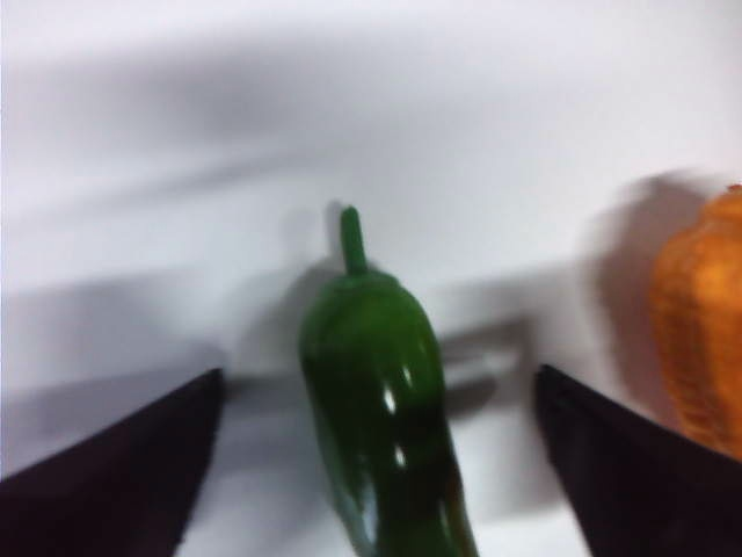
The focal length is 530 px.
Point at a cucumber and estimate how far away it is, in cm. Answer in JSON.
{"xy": [383, 418], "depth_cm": 10.9}
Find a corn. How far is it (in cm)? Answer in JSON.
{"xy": [700, 325], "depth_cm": 11.3}
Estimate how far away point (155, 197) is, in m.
0.144
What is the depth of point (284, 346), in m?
0.143
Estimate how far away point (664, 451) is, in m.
0.089
